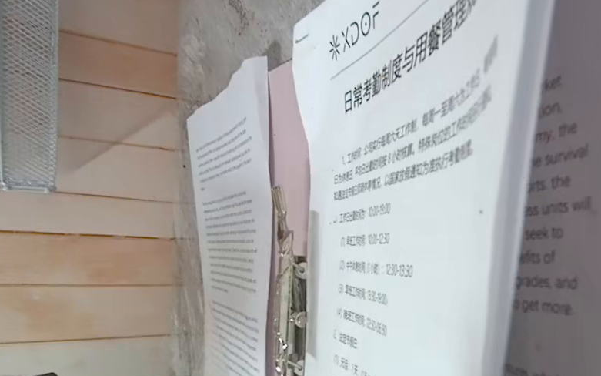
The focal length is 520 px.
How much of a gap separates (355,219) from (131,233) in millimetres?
621

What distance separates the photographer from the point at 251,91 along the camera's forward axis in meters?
0.353

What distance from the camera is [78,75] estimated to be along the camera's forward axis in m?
0.749

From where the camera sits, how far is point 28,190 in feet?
2.067

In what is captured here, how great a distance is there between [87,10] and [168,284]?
353 mm

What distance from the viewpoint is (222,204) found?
46.0 cm

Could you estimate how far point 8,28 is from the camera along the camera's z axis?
62.6 centimetres

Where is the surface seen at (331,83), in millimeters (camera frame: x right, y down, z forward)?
(16, -44, 252)

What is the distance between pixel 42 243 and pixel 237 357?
1.443 feet

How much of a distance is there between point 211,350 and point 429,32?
15.52 inches

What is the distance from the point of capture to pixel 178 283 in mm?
655

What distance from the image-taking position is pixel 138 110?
77.5cm

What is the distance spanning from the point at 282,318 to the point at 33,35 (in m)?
0.506

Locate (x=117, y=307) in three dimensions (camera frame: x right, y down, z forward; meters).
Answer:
(-0.256, 0.165, 0.770)

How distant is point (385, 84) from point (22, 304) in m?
0.685

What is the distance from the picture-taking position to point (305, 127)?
11.03 inches

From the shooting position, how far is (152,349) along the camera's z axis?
788mm

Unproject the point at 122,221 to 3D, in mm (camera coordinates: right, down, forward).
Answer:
(-242, 51, 770)
